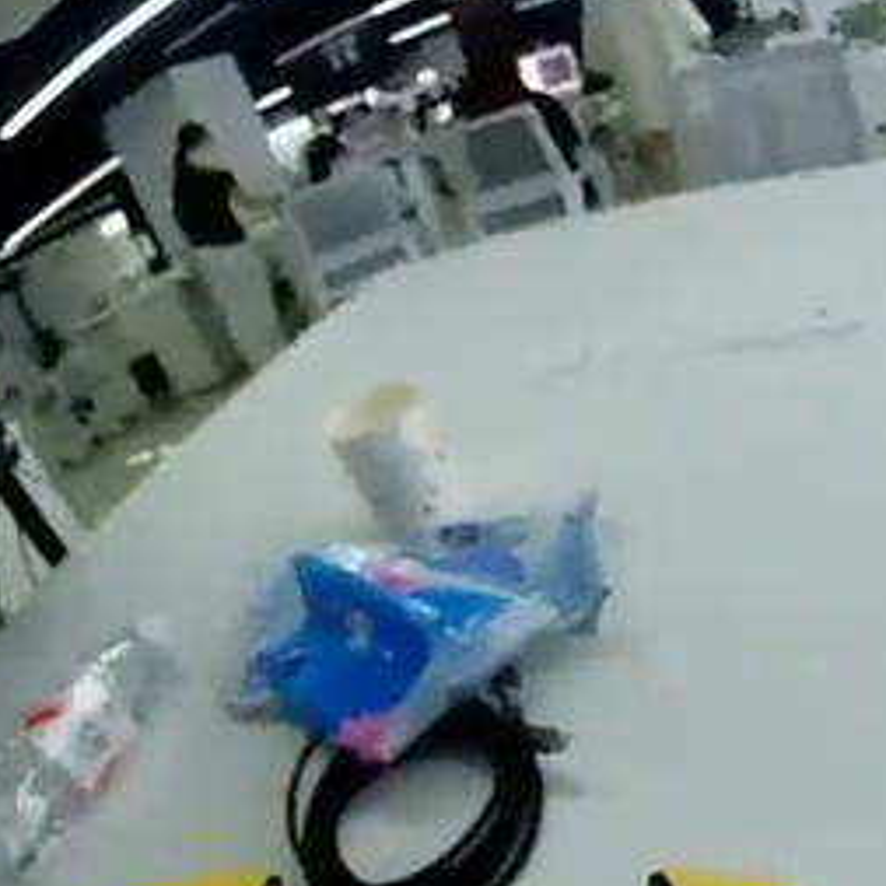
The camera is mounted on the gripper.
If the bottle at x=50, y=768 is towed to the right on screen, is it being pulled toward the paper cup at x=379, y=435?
yes
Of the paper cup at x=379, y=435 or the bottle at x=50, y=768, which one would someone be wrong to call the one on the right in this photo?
the bottle
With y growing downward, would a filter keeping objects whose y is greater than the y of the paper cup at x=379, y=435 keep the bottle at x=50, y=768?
yes
